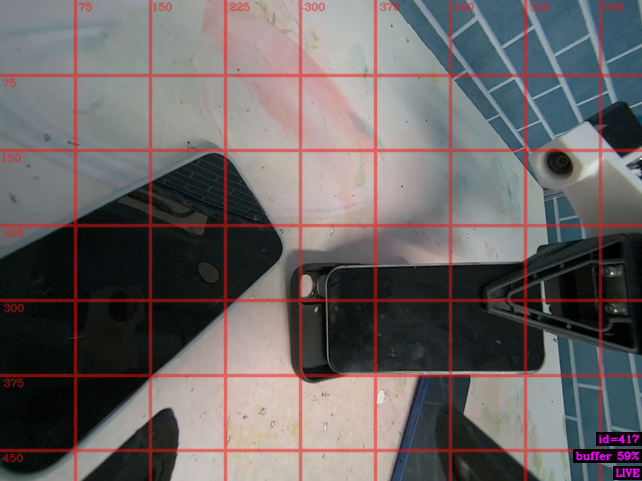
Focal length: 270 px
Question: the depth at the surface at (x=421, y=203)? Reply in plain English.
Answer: Roughly 31.0 cm.

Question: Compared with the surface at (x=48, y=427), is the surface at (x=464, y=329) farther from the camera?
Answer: Yes.

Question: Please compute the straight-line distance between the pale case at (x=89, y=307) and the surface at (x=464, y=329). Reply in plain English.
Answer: It's about 20.4 cm.

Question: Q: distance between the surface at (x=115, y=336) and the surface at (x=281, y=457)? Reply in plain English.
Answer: They're about 11.7 cm apart.

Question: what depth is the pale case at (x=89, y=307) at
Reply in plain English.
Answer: It's roughly 10.5 cm from the lens.

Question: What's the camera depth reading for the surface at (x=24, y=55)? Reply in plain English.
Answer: Around 11.8 cm.

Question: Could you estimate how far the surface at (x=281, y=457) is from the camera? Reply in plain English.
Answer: It's roughly 15.5 cm from the lens.

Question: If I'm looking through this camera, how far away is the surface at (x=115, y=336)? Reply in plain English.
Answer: That's 10.9 cm.

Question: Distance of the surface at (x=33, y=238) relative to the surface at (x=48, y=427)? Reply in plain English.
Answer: Approximately 7.0 cm.

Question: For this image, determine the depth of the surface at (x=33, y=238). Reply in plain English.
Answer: The surface at (x=33, y=238) sits about 10.5 cm away.

